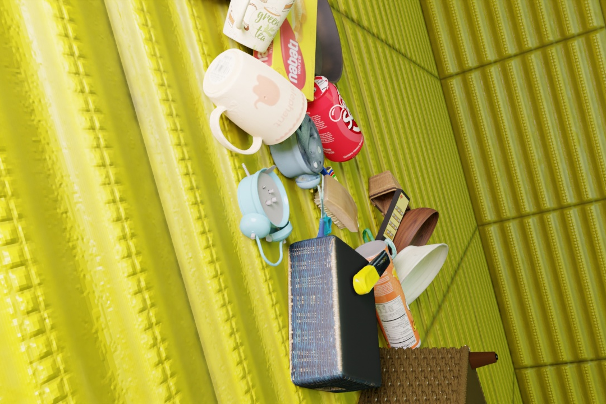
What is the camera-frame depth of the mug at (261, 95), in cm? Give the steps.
Edge pixels: (206, 70), (292, 134)
Actual size across the line of sight ≈ 12.8 cm
Size in the image = √((292 - 206)² + (134 - 70)²) = 107 px
Focal length ≈ 510 px
Distance from the camera = focal length · actual size / size in the image = 510 · 12.8 / 107 = 61.0 cm
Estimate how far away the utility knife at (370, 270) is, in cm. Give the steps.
Edge pixels: (388, 253), (355, 291)
Actual size across the line of sight ≈ 7.4 cm
Size in the image = √((388 - 355)² + (291 - 253)²) = 50 px
Distance from the camera = focal length · actual size / size in the image = 510 · 7.4 / 50 = 75.5 cm
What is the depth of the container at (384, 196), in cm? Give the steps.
Edge pixels: (368, 178), (389, 205)
Actual size across the line of sight ≈ 7.4 cm
Size in the image = √((389 - 368)² + (205 - 178)²) = 34 px
Distance from the camera = focal length · actual size / size in the image = 510 · 7.4 / 34 = 111.0 cm
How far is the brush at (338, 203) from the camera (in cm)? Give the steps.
Edge pixels: (323, 176), (358, 231)
Actual size across the line of sight ≈ 10.8 cm
Size in the image = √((358 - 323)² + (231 - 176)²) = 65 px
Distance from the camera = focal length · actual size / size in the image = 510 · 10.8 / 65 = 84.7 cm
